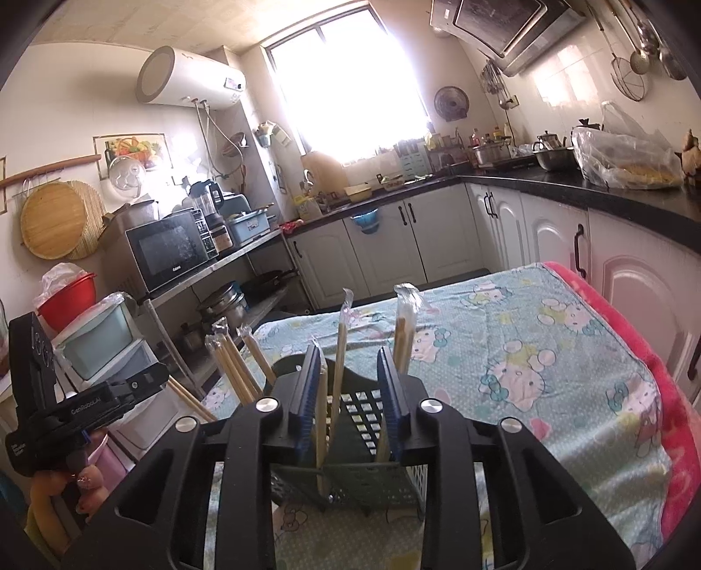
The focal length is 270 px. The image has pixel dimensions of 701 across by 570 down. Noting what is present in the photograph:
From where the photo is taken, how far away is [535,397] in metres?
0.242

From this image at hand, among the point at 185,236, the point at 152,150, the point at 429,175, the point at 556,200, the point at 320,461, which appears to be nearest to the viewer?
the point at 320,461

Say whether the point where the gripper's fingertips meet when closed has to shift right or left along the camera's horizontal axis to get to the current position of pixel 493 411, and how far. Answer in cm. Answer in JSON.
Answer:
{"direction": "right", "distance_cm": 16.9}

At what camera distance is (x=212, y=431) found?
0.069 meters

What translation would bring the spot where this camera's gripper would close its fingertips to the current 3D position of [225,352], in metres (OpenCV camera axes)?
(-0.129, 0.029, 0.125)

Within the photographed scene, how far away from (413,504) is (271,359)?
0.456 meters

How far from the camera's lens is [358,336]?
1.752 feet

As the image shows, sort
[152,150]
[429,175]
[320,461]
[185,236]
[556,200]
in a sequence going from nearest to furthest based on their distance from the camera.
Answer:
1. [320,461]
2. [556,200]
3. [185,236]
4. [152,150]
5. [429,175]

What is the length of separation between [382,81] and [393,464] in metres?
2.525

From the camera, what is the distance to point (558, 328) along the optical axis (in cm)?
31.8

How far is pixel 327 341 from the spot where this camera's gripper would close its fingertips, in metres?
0.445

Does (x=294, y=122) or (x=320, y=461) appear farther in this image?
(x=294, y=122)

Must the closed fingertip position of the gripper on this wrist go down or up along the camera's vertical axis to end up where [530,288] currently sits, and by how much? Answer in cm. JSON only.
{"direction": "up", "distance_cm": 3.7}

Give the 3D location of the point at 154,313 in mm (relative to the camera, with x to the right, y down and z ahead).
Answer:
(-697, 88, 781)

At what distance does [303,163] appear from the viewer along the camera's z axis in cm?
213.1

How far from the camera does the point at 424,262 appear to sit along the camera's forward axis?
1.727 m

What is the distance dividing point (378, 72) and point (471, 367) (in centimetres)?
244.8

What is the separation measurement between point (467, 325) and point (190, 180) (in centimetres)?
185.7

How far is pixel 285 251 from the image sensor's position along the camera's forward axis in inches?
72.89

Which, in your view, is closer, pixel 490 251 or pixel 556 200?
pixel 556 200

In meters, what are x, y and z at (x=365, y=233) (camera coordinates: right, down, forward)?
(0.106, -0.349, 1.666)

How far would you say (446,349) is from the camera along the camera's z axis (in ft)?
1.309

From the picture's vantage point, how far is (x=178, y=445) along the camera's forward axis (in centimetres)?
5.5

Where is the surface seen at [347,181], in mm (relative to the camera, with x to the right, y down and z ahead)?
(-9, -893, 2120)

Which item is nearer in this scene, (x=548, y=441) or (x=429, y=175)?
(x=548, y=441)

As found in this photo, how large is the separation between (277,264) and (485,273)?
1.449m

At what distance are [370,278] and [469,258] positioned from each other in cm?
68.7
